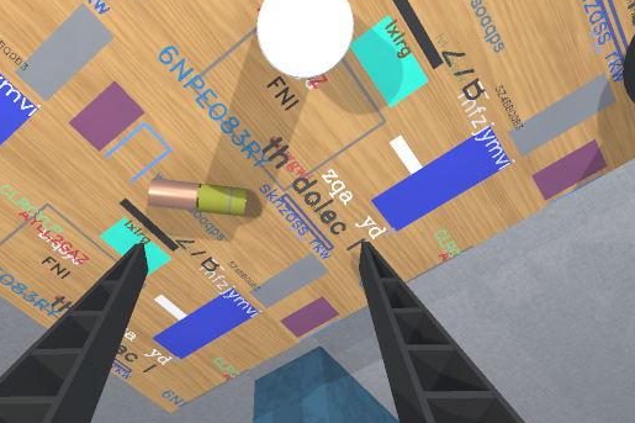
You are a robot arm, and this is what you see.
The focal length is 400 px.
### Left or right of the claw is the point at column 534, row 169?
Right

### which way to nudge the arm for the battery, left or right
Left

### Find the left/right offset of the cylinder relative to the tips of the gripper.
2.3 centimetres to the right

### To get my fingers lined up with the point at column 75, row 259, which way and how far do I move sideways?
16.0 centimetres to the left

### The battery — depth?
29.2 centimetres

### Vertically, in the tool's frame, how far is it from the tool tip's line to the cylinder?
6.3 centimetres up

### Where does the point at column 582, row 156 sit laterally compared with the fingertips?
23.8 centimetres to the right

